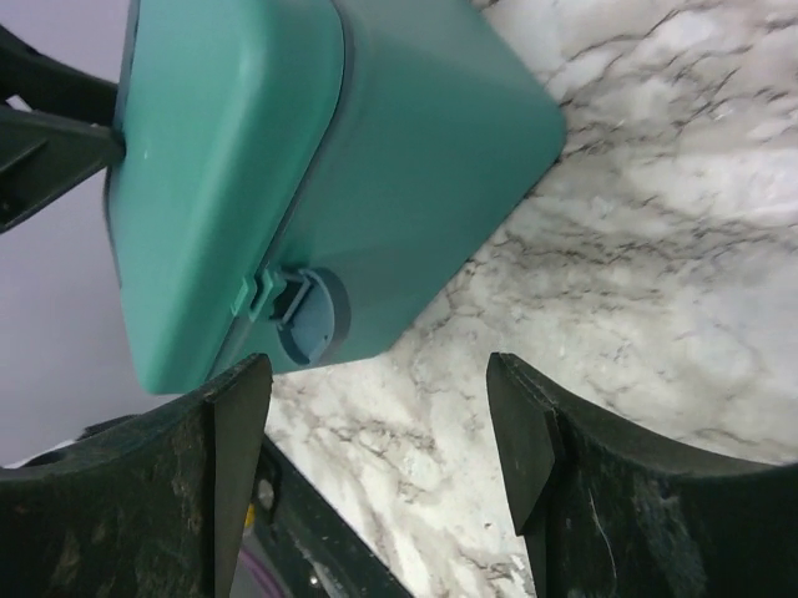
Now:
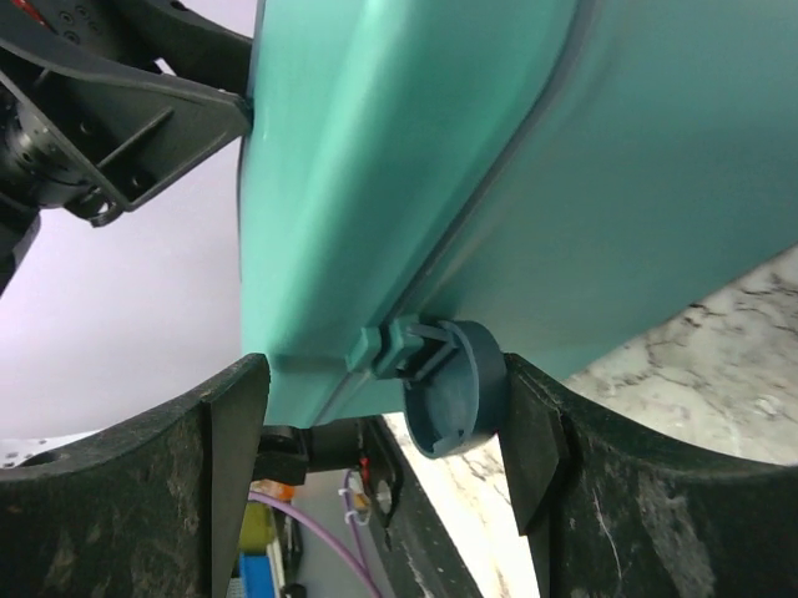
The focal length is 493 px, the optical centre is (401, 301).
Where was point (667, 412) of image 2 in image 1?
[465, 338]
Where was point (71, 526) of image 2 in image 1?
on the gripper
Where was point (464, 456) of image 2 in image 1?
[332, 426]
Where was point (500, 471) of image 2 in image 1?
[363, 428]
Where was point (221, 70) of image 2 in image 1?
[80, 106]
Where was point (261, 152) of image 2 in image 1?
[138, 173]
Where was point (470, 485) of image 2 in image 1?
[340, 450]
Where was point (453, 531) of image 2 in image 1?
[331, 497]
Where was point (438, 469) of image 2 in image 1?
[311, 448]
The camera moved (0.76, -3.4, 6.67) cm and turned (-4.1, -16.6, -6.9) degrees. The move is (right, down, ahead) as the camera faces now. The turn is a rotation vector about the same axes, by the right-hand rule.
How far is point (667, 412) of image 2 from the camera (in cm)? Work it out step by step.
In image 1: (465, 338)
Lens distortion: small
Without the rotation = (465, 338) rotated by (4.1, 16.6, 6.9) degrees = (616, 321)
Shift in y = 321 − 412 = -91 px
Pixels from centre = 321 − 301 = 20 px
Depth = (focal length × move down − pixels from centre × move ahead) ÷ shift = (493 × (-3.4) − 20 × 6.67) ÷ (-91) = (-1676.2 − 133.4) ÷ (-91) = -1809.6 ÷ (-91) = 19.9 cm
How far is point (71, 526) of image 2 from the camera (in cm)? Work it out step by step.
In image 1: it moves with the camera, so can't triangulate
Depth by eye ≈ 5.8 cm
